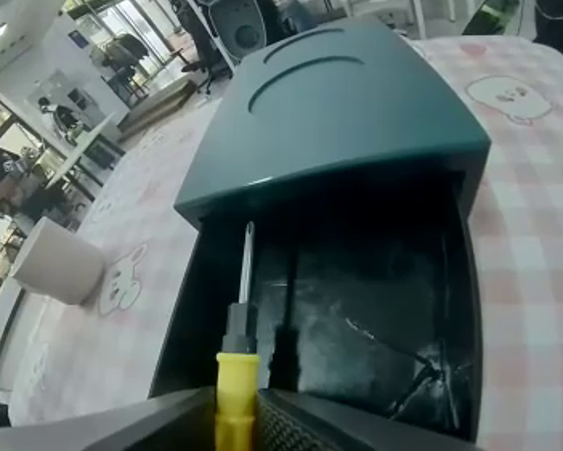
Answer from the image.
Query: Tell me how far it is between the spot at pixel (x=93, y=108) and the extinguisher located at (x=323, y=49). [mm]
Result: I can't find the extinguisher in this picture.
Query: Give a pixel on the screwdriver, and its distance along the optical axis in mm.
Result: (x=233, y=422), 79 millimeters
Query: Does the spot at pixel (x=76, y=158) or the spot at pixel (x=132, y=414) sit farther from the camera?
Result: the spot at pixel (x=76, y=158)
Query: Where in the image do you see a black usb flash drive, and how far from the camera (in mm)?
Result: The camera can't see the black usb flash drive from here.
